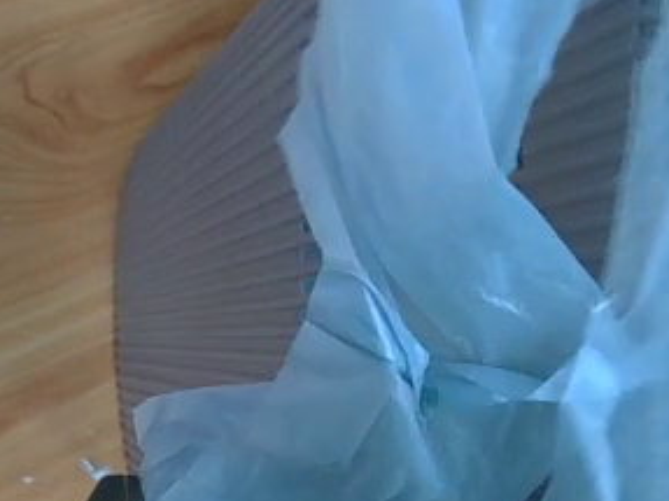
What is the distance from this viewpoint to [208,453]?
0.392ft

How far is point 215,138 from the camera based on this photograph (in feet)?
0.926

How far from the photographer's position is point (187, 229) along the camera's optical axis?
298mm

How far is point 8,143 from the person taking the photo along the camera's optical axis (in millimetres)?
360

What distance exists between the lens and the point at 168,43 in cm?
39.1

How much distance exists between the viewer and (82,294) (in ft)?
1.207

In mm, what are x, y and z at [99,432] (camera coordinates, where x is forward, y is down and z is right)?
(366, 68, -88)

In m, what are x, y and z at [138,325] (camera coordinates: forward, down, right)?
(0.343, 0.025, -0.068)

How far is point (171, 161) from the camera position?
32.5 centimetres

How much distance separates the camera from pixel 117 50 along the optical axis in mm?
381

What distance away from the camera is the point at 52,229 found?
1.198 ft

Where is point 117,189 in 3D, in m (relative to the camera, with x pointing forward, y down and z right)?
(0.377, -0.023, -0.082)
